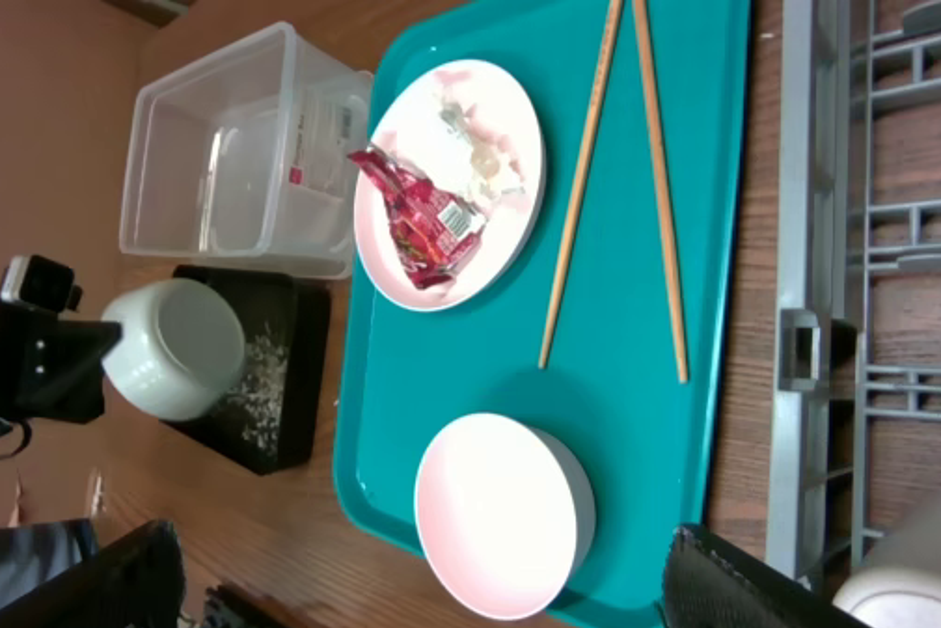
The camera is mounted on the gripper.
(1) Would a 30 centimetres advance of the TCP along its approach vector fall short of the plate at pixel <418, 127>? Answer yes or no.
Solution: Yes.
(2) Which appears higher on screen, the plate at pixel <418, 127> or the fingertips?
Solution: The plate at pixel <418, 127>.
